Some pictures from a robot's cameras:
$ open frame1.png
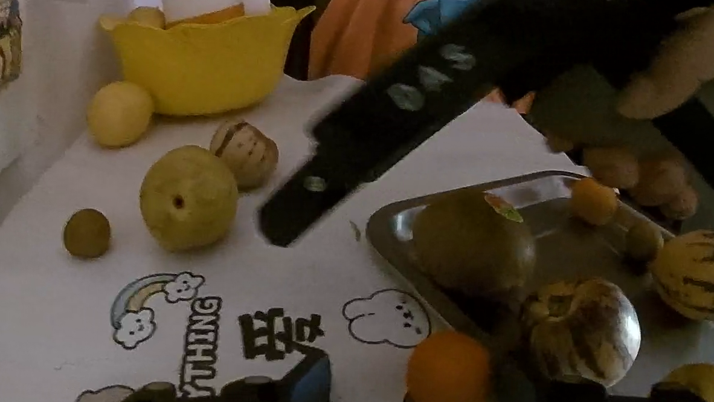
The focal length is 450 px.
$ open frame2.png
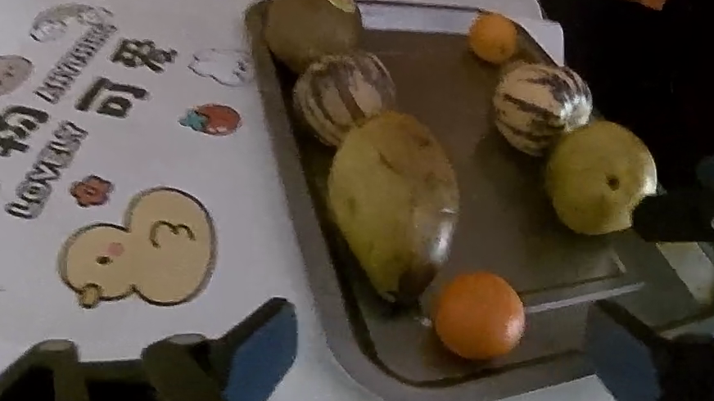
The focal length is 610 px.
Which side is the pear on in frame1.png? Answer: left
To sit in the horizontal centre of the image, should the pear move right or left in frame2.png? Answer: left
